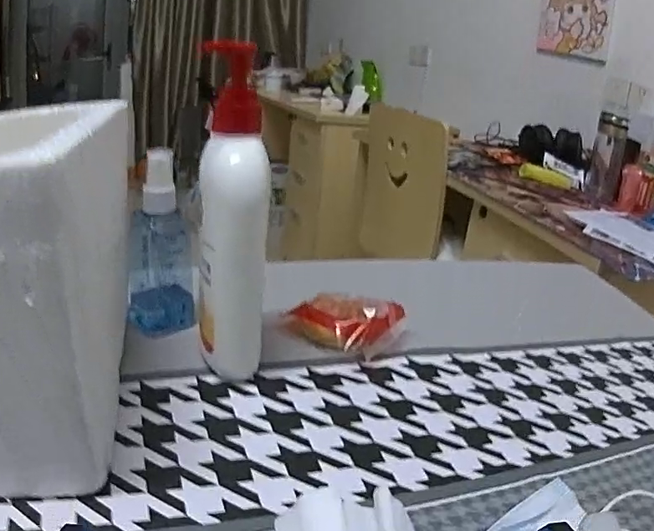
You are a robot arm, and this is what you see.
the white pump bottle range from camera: 27.2 centimetres
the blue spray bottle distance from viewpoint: 34.0 centimetres
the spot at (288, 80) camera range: 276.7 centimetres
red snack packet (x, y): (349, 323)
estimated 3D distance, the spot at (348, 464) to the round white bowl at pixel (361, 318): round white bowl not found
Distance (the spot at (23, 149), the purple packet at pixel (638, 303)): no purple packet visible
